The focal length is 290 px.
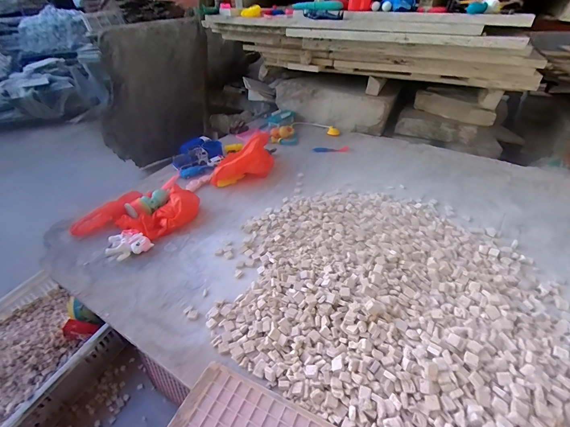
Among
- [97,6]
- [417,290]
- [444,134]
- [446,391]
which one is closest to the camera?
[446,391]

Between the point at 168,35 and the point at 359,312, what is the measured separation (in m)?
1.13

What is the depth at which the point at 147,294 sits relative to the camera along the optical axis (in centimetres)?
53.6

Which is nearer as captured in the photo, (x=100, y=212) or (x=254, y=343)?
(x=254, y=343)

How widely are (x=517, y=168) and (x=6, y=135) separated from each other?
231.0 centimetres

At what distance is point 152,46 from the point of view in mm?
1026

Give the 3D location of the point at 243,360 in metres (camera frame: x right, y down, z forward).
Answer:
(-0.062, 0.219, 0.426)

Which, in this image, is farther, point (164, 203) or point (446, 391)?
point (164, 203)

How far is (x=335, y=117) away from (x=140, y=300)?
92.1 centimetres

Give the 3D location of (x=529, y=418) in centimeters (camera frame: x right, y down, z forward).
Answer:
(27.9, 23.3, 32.5)

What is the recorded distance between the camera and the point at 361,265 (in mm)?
534

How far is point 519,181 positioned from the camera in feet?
2.58

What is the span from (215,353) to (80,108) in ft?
6.34

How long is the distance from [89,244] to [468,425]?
71.5cm

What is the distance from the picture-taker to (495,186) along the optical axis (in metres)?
0.78

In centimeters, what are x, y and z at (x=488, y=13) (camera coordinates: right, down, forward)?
(46.3, -45.6, 65.2)

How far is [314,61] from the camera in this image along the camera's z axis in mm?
996

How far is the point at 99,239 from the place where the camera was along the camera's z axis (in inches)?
24.84

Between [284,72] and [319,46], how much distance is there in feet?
1.25

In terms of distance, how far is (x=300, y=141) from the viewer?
1.04m

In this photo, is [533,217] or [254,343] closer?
[254,343]

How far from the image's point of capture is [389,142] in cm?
103.9

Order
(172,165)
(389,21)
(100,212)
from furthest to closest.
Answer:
1. (172,165)
2. (389,21)
3. (100,212)
